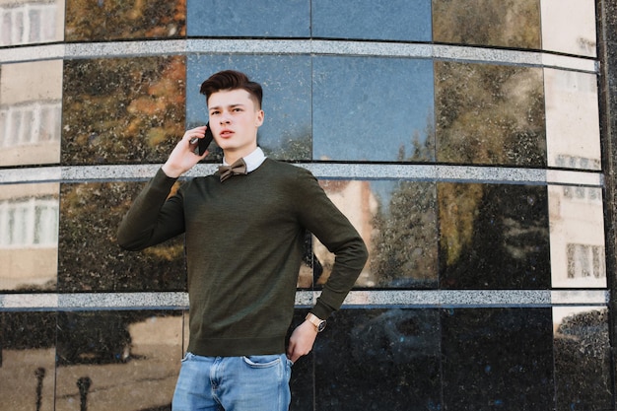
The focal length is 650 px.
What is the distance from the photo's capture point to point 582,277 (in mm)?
5398

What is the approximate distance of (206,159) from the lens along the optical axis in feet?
16.6

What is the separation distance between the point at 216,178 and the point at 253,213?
14.1 inches

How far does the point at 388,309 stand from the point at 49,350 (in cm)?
259

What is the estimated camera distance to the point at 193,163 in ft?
11.1

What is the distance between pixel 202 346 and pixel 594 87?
170 inches

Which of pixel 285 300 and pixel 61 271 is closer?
pixel 285 300

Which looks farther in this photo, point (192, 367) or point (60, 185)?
point (60, 185)

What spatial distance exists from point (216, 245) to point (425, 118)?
2583 millimetres

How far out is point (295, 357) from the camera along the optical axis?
10.8 ft

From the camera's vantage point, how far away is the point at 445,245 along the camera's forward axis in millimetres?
5074

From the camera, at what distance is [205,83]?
3.50 meters

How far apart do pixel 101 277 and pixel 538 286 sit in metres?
3.46

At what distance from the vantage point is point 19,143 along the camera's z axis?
5254 millimetres

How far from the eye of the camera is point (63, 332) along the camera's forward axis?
494 centimetres

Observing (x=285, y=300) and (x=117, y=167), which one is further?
(x=117, y=167)

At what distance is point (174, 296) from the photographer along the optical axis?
4.93 meters

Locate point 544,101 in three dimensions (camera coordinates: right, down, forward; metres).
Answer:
(1.98, -0.87, 5.43)

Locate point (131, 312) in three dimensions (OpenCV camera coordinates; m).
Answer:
(-1.34, 0.81, 4.91)

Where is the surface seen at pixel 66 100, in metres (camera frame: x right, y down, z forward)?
(-1.93, -0.84, 5.17)

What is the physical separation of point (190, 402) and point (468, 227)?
9.43 ft
